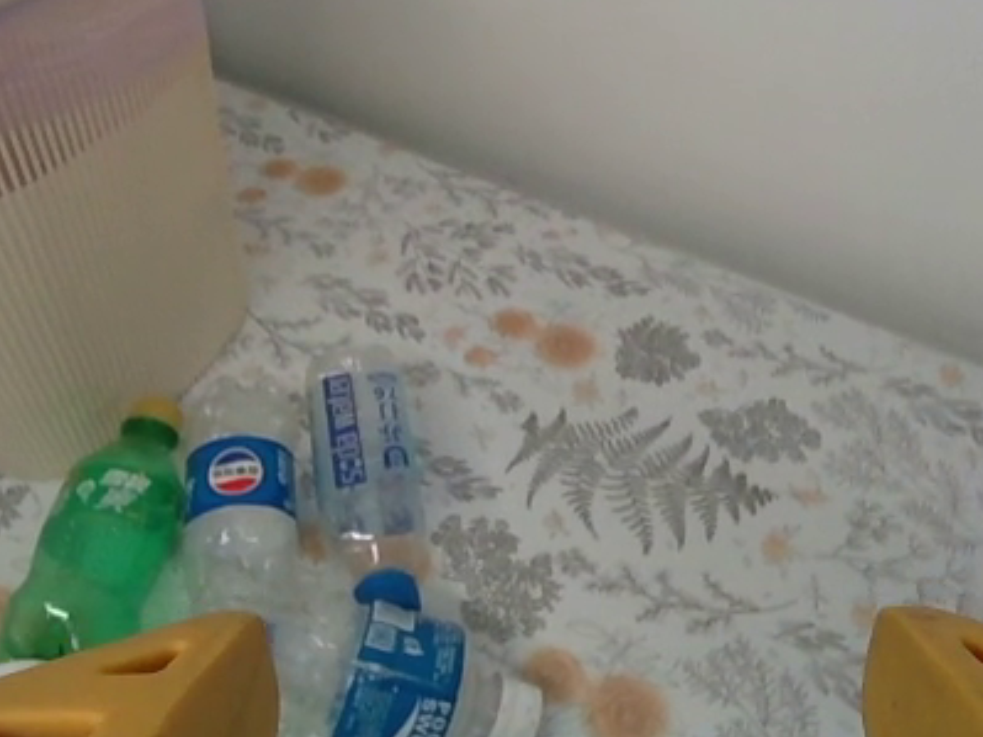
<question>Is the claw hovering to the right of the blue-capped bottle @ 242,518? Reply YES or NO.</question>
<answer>YES</answer>
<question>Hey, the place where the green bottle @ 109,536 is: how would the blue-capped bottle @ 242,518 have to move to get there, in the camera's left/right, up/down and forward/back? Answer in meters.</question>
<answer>0.061 meters to the left / 0.006 meters down / 0.011 meters back</answer>
